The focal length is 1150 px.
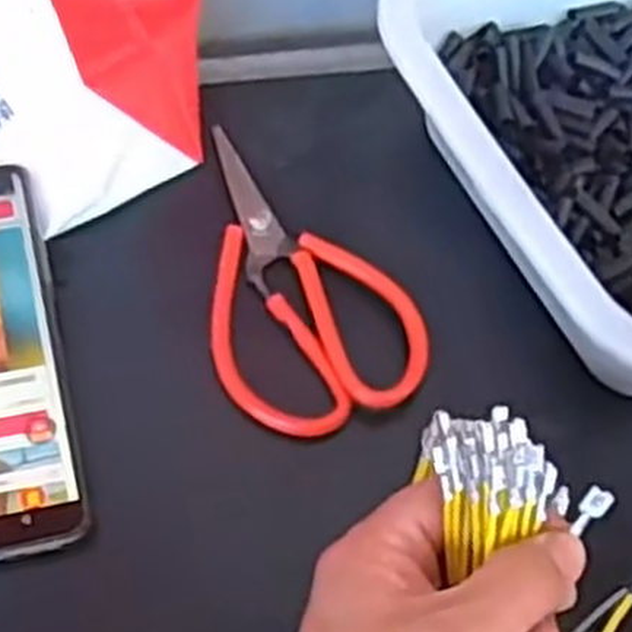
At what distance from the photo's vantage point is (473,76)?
52.1 cm

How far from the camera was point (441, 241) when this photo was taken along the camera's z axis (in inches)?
19.98

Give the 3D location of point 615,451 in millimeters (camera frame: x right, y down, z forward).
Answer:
(127, 58, 485)

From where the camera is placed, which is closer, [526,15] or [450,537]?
[450,537]

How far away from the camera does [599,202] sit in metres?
0.52

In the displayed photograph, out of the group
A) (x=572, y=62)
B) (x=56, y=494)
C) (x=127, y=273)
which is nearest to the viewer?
(x=56, y=494)

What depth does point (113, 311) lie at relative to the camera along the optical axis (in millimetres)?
481

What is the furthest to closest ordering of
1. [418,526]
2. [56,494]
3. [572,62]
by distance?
[572,62] > [56,494] > [418,526]

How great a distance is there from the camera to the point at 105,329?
18.74 inches

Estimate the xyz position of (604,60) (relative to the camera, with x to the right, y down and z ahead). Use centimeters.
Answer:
(13.7, -12.1, 55.1)

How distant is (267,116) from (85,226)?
4.27 inches

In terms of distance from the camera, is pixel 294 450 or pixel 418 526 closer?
pixel 418 526

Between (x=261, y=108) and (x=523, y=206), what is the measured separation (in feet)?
0.55

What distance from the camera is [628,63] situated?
1.816ft

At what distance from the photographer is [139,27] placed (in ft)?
1.72

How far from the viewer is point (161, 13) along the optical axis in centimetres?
53.8

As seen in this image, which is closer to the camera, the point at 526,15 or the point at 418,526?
the point at 418,526

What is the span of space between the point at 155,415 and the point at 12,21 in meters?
0.20

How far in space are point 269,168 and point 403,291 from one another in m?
0.09

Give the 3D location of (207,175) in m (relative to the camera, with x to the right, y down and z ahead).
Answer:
(-0.049, -0.064, 0.528)

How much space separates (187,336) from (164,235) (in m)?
0.05

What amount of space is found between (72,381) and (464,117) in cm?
18.8

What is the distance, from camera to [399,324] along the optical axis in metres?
0.49
